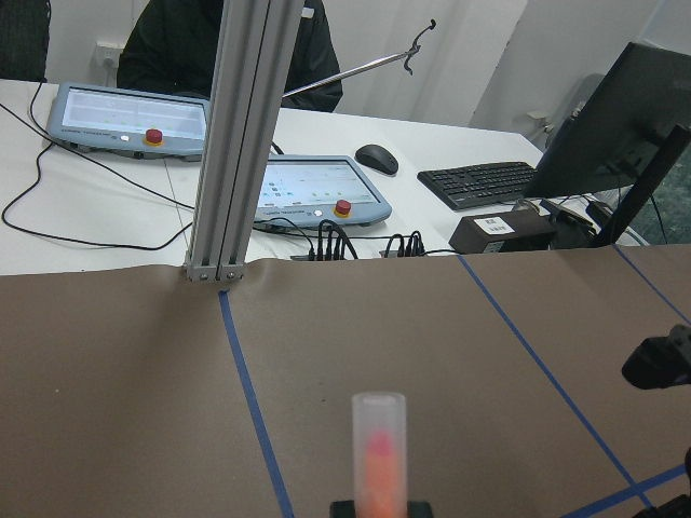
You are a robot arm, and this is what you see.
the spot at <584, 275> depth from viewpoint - 89.2cm
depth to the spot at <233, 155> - 50.3cm
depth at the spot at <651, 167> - 102.7cm
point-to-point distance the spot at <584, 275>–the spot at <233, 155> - 67.7cm
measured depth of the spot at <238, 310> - 58.8cm
